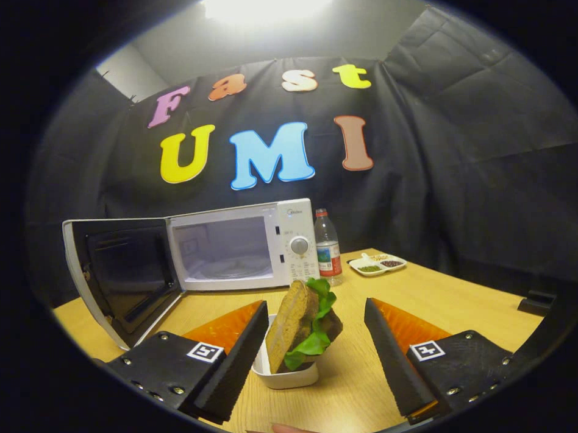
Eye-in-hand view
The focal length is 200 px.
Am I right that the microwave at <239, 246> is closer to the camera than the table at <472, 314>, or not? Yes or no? no
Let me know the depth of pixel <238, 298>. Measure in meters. The distance from the camera to pixel <238, 298> is 0.446 meters.
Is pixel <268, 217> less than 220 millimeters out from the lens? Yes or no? no
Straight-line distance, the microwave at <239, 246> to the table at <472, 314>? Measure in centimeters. The microwave at <239, 246> and the table at <472, 314> are 54.7 centimeters apart.
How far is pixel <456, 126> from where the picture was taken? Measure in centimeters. Pixel <456, 126> sits 47.3 centimeters from the camera.
